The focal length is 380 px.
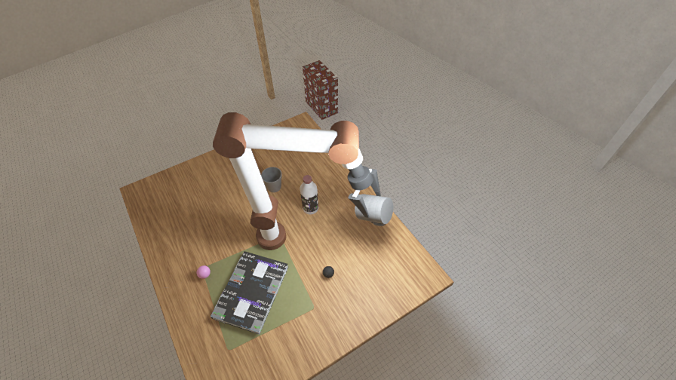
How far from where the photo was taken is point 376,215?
115.8cm

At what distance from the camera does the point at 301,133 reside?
97.7 cm

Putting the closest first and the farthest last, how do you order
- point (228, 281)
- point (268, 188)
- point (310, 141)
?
point (310, 141), point (228, 281), point (268, 188)

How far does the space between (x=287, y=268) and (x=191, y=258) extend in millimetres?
344

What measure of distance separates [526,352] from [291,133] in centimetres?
158.9

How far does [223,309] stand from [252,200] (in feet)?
1.18

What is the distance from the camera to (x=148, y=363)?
1.78 metres

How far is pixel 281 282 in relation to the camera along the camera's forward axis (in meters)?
1.26

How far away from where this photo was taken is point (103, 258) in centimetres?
211.7

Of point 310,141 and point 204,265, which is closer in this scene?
point 310,141

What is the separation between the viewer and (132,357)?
1.80m

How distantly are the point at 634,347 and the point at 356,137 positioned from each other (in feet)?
5.93

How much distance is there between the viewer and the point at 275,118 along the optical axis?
2.81 meters

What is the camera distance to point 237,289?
1234 millimetres

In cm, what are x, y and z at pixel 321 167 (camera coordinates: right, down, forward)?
(-6.7, -9.6, 158.2)

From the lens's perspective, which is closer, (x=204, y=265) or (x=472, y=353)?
(x=204, y=265)

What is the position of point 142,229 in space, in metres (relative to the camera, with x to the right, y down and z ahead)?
(-0.719, 0.146, 1.403)

